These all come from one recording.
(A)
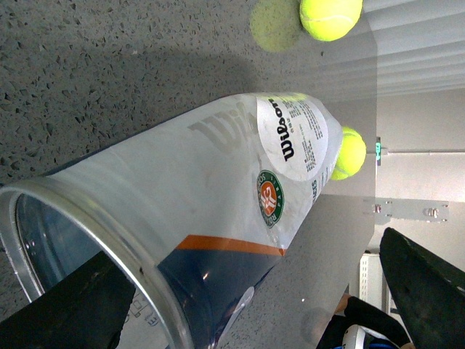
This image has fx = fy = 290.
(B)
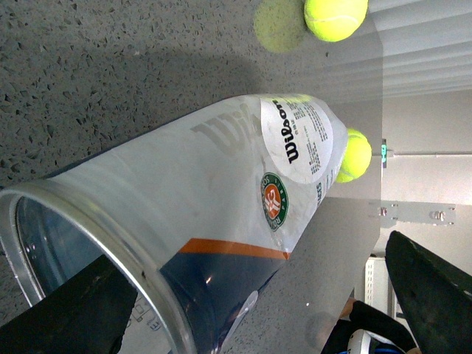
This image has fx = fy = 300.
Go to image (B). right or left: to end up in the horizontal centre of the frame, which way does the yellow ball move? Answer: Left.
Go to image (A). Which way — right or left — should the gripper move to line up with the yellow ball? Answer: Right.
